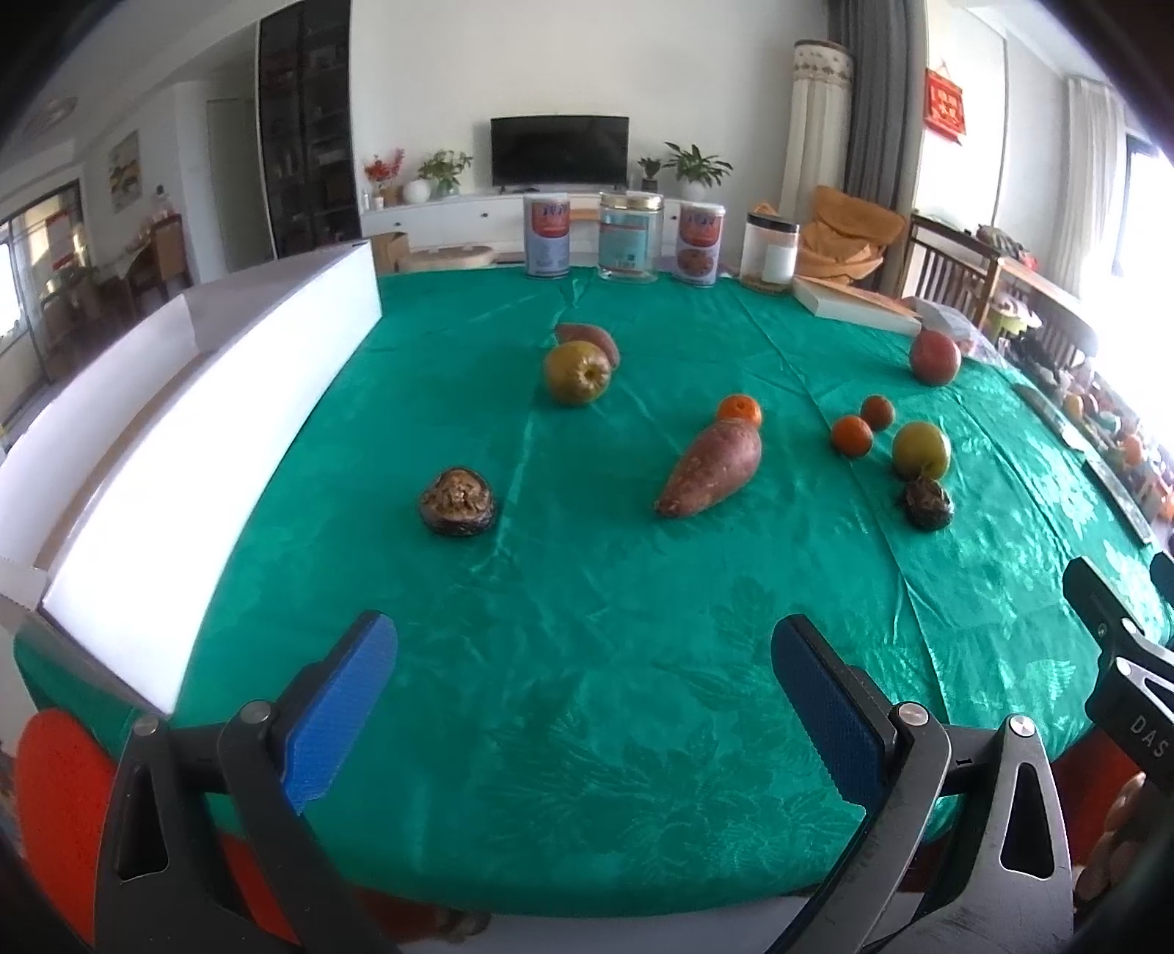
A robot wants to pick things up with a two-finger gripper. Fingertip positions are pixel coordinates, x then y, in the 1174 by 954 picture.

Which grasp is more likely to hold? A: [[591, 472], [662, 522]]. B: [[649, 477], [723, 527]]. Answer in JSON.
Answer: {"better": "B", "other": "finger_hits_object"}

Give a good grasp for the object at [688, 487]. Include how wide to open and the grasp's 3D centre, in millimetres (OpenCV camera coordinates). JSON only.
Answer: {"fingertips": [[674, 455], [738, 511]], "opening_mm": 57, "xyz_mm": [72, -2, 256]}

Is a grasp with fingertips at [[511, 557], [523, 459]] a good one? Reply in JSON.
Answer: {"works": false, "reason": "misses"}

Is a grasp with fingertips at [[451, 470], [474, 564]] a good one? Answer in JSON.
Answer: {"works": true}

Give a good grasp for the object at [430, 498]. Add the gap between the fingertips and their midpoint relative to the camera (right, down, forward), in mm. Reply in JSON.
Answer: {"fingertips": [[403, 527], [514, 500]], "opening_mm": 63, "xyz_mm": [-66, 15, 238]}

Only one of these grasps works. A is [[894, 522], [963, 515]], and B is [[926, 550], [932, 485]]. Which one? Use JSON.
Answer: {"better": "A", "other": "blocked"}

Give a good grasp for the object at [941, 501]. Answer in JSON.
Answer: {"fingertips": [[892, 496], [956, 520]]}

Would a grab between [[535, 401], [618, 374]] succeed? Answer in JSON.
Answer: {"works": true}

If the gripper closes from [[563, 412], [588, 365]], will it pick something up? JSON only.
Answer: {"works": true}

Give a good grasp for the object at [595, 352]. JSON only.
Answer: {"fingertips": [[517, 396], [635, 379]]}

